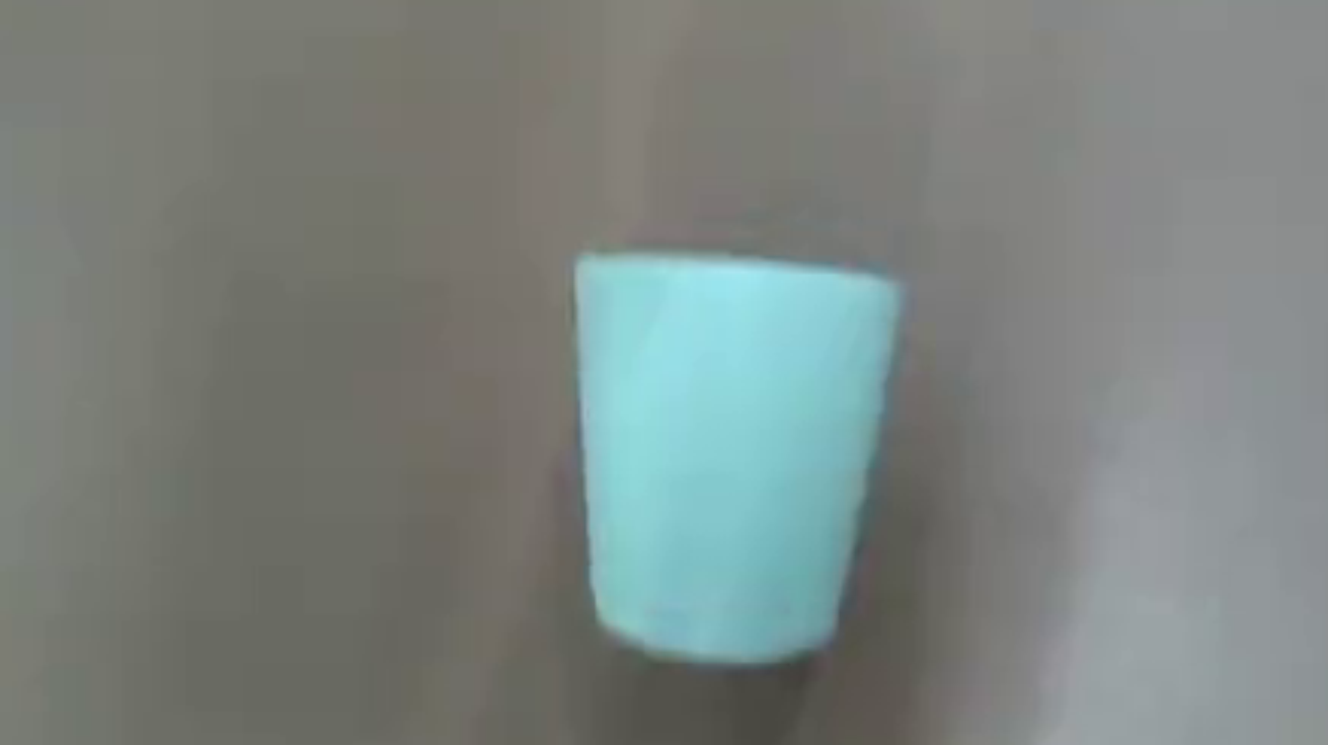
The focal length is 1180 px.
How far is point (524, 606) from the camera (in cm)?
31.2
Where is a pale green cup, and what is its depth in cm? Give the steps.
Pixel: (730, 375)
Edges: (738, 259), (738, 664)
Size in the image = 664 - 259 = 405 px
Physical size ≈ 8.5 cm
Distance = focal length * physical size / size in the image = 1180 * 8.5 / 405 = 24.8 cm
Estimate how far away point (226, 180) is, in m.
0.332
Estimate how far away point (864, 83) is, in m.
0.306
